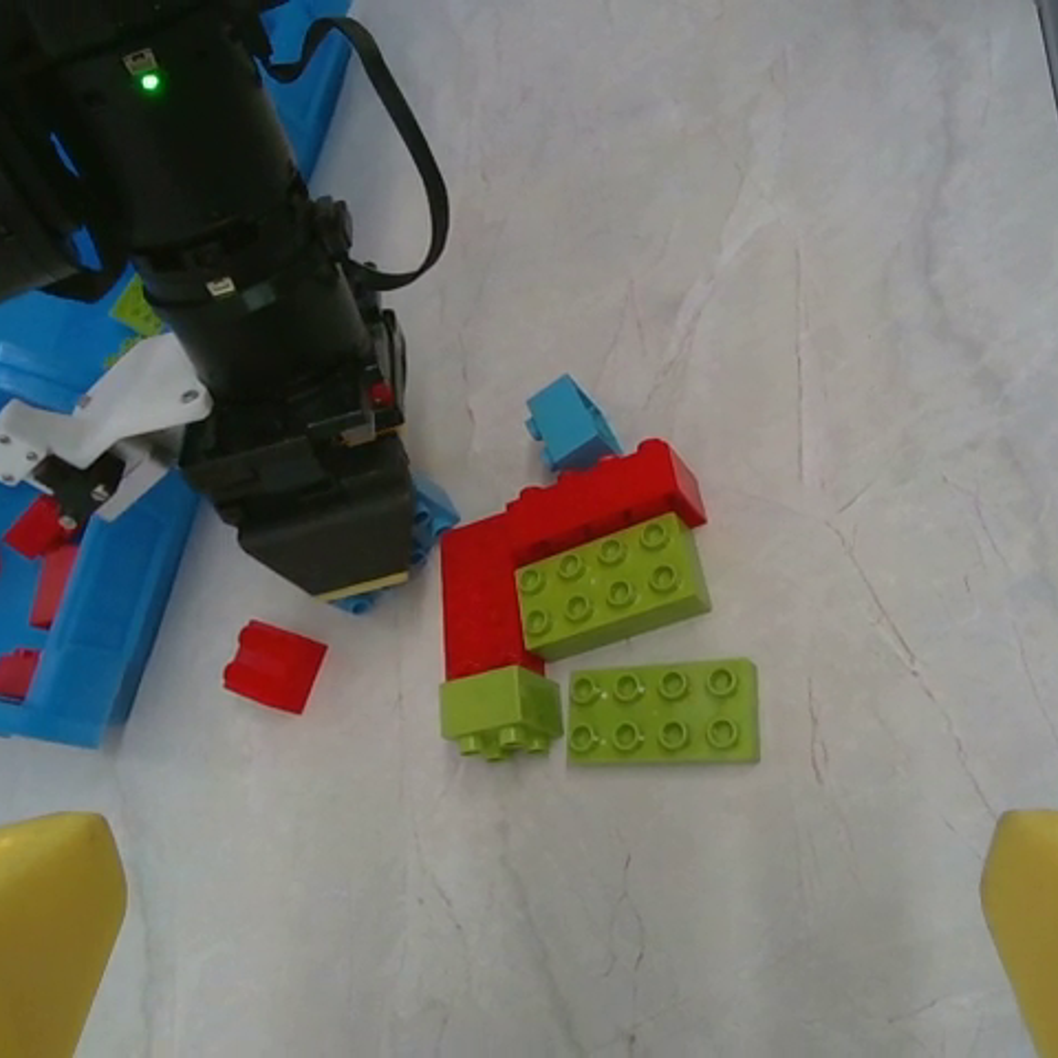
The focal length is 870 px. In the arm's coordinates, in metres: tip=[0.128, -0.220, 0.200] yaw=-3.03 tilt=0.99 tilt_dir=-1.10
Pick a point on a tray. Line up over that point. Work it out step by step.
Tray: at (73, 662)
Going straight down, the gripper lands at: (868, 907)
Gap right in the picture ≈ -0.307 m
Gap up in the picture ≈ 0.105 m
Picture right, in the arm's axes = (cos(yaw), sin(yaw)) = (cos(-3.03), sin(-3.03)) = (-0.994, -0.111)
Picture up, in the arm's axes = (-sin(yaw), cos(yaw)) = (0.111, -0.994)
Move = gap right × picture right + gap up × picture up = -0.307 × (-0.994, -0.111) + 0.105 × (0.111, -0.994) = (0.317, -0.070) m
Goal = tip + move = (0.128, -0.220) + (0.317, -0.070) = (0.445, -0.290) m
Length of the move = √(0.317² + (-0.070)²) = 0.325 m
Lined up to begin with (within 0.02 m)? 0.325 ≥ 0.02, so no
